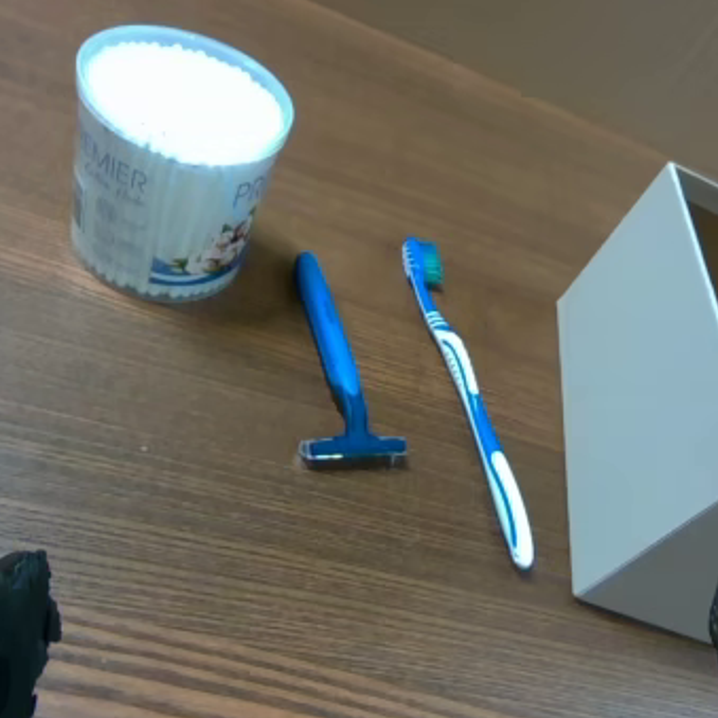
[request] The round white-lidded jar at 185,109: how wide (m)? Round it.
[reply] 0.07 m
